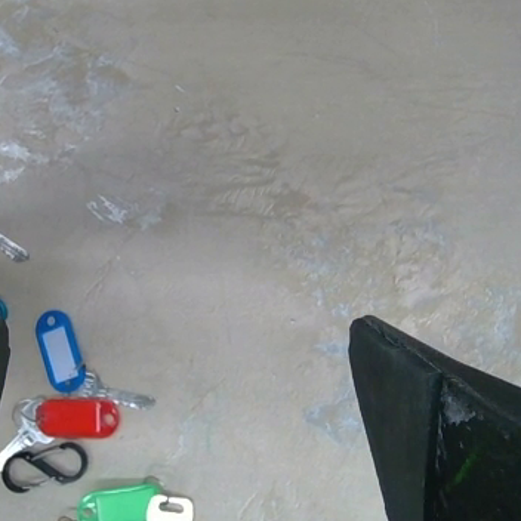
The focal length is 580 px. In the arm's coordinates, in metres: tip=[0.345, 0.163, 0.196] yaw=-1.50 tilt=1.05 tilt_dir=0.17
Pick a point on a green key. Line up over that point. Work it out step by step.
Green key: pixel (117, 508)
Going straight down, the gripper lands at: (233, 344)
Error right in the image ~ -0.064 m
Error up in the image ~ -0.089 m
Image right, in the arm's axes = (cos(yaw), sin(yaw)) = (cos(-1.50), sin(-1.50)) = (0.071, -0.997)
Image up, in the arm's axes = (-sin(yaw), cos(yaw)) = (0.997, 0.071)
Move = error right * image right + error up * image up = -0.064 * (0.071, -0.997) + (-0.089) * (0.997, 0.071) = (-0.093, 0.057) m
Goal = tip + move = (0.345, 0.163) + (-0.093, 0.057) = (0.252, 0.220) m
Length of the move = sqrt((-0.093)**2 + 0.057**2) = 0.109 m
Already lined up (within 0.02 m)? 0.109 >= 0.02, so no
